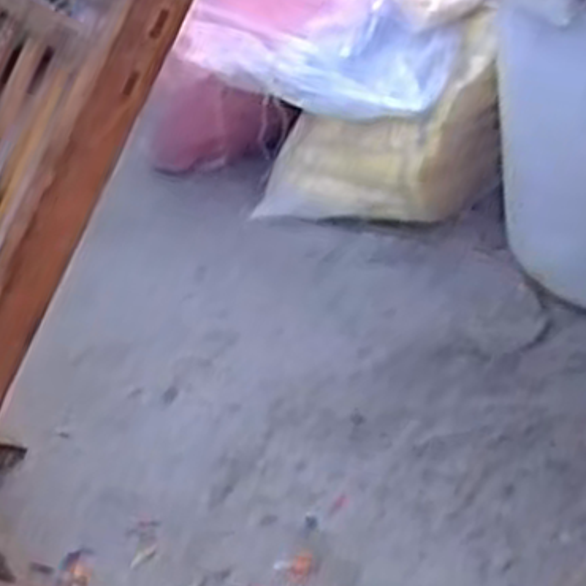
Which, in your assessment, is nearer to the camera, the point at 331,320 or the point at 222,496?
the point at 222,496

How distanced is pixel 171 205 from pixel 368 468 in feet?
1.743

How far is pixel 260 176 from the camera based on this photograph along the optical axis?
166.3 centimetres

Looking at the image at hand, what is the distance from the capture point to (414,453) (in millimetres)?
1344

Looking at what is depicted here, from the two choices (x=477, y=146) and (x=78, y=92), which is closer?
(x=78, y=92)

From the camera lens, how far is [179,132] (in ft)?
5.624

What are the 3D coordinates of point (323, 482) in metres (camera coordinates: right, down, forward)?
(0.031, 0.189, 1.326)

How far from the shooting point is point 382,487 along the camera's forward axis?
1318mm

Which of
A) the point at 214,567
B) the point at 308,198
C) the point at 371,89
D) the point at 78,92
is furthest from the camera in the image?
the point at 308,198

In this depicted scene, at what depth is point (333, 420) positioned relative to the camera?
138.3cm

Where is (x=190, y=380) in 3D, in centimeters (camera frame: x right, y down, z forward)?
(-11.5, 9.7, 144.3)

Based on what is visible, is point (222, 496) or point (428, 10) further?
point (428, 10)

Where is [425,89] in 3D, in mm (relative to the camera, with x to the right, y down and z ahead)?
(151, -231, 1434)

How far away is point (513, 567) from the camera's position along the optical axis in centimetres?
124.1

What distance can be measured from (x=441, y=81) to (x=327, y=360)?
0.343 m

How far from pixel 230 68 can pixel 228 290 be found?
27.2 cm

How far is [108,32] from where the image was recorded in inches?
34.74

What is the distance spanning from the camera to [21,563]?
124.8 cm

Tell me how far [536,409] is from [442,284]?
20.5cm

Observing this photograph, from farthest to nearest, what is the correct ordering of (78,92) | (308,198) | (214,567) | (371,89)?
(308,198) → (371,89) → (214,567) → (78,92)

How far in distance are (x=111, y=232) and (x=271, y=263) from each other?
23.6 cm

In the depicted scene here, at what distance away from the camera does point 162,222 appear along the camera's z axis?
1680mm

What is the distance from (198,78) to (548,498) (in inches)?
26.70
